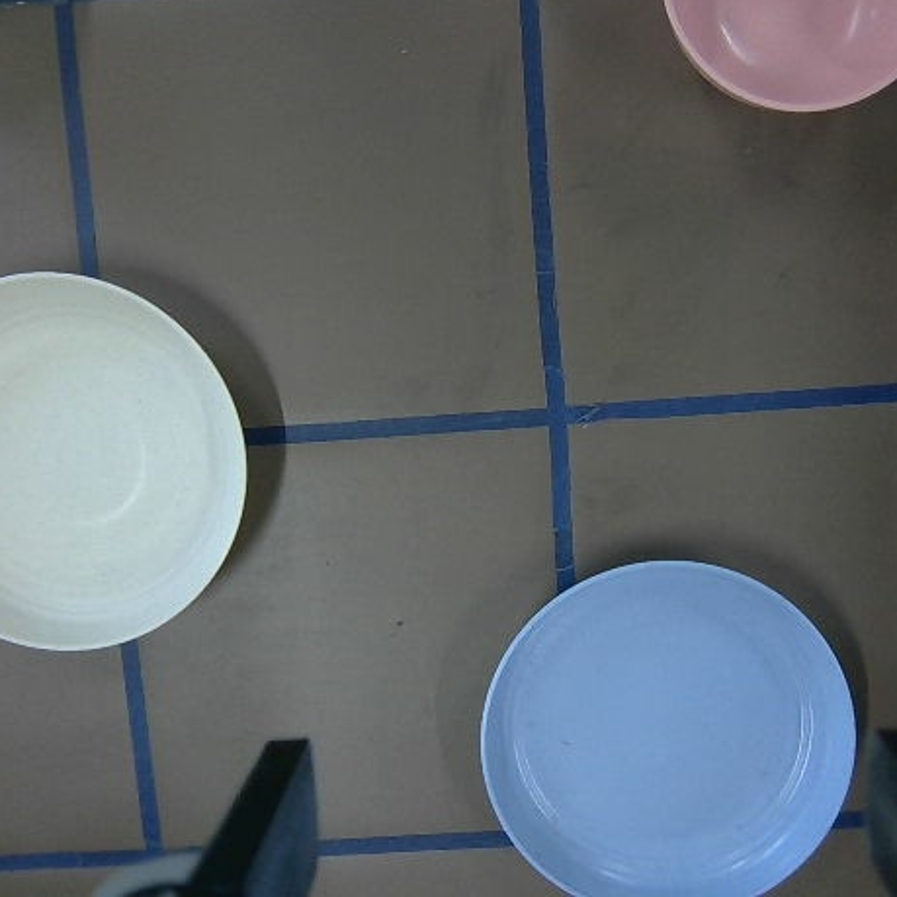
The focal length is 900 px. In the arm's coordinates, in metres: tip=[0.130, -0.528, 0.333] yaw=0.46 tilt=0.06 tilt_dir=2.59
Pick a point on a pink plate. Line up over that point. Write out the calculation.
Pink plate: pixel (794, 36)
Where the gripper would land: (561, 505)
Offset right in the picture ≈ 0.124 m
Offset up in the picture ≈ 0.244 m
Picture right, in the arm's axes = (cos(yaw), sin(yaw)) = (cos(0.46), sin(0.46)) = (0.896, 0.444)
Picture up, in the arm's axes = (-sin(yaw), cos(yaw)) = (-0.444, 0.896)
Move = offset right * picture right + offset up * picture up = 0.124 * (0.896, 0.444) + 0.244 * (-0.444, 0.896) = (0.003, 0.274) m
Target = tip + move = (0.130, -0.528) + (0.003, 0.274) = (0.133, -0.254) m
Distance to move = sqrt(0.003^2 + 0.274^2) = 0.274 m
Lined up before moving (within 0.02 m)? 0.274 >= 0.02, so no
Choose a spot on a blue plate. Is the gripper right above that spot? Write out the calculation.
Blue plate: pixel (667, 739)
Where the gripper would land: (561, 505)
Offset right in the picture ≈ 0.057 m
Offset up in the picture ≈ -0.134 m
Picture right, in the arm's axes = (cos(yaw), sin(yaw)) = (cos(0.46), sin(0.46)) = (0.896, 0.444)
Picture up, in the arm's axes = (-sin(yaw), cos(yaw)) = (-0.444, 0.896)
Move = offset right * picture right + offset up * picture up = 0.057 * (0.896, 0.444) + (-0.134) * (-0.444, 0.896) = (0.111, -0.095) m
Target = tip + move = (0.130, -0.528) + (0.111, -0.095) = (0.241, -0.623) m
Distance to move = sqrt(0.111^2 + (-0.095)^2) = 0.146 m
Lined up (within 0.02 m)? 0.146 >= 0.02, so no
